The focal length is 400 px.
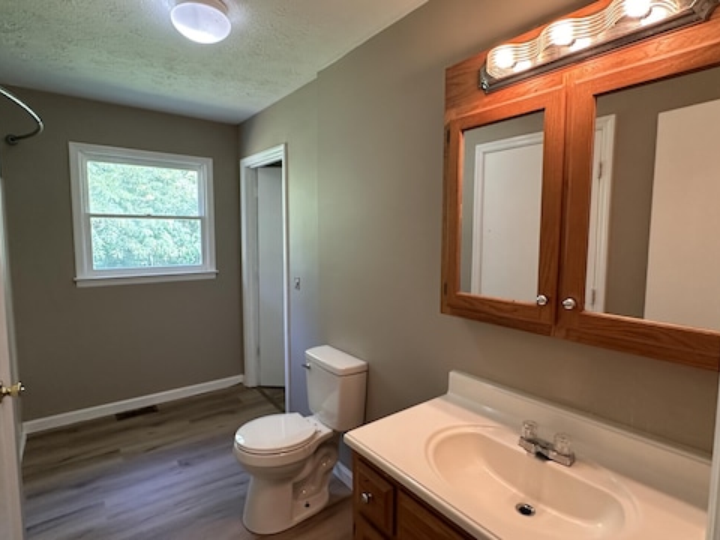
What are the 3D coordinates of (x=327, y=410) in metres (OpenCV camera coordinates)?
(-0.17, 0.74, 2.12)

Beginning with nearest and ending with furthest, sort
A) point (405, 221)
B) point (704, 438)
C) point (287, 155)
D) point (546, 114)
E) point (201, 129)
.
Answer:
point (704, 438) → point (546, 114) → point (405, 221) → point (287, 155) → point (201, 129)

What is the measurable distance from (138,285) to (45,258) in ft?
2.00

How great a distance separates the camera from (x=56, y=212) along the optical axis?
2.77m

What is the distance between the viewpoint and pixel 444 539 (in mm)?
1013

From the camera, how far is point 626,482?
1.07 meters

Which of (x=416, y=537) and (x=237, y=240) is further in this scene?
(x=237, y=240)

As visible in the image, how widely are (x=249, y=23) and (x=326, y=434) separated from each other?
198 centimetres

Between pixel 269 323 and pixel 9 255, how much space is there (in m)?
1.87

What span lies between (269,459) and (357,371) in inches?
22.6

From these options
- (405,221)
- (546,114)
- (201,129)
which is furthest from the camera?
(201,129)

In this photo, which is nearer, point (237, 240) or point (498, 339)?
point (498, 339)

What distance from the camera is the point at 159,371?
10.7 ft

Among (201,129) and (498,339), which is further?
(201,129)

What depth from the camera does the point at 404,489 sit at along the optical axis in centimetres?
114

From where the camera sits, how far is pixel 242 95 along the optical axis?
2.72m

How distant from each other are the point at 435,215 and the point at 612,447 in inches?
37.9

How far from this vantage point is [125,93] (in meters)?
2.70

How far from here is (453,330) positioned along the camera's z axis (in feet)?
5.26

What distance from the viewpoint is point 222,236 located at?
3477 millimetres

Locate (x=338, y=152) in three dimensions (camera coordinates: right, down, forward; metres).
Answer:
(-0.12, -0.64, 2.20)

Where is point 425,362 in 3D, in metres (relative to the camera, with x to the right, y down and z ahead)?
(0.28, 0.40, 1.74)

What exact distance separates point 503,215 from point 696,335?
620 millimetres
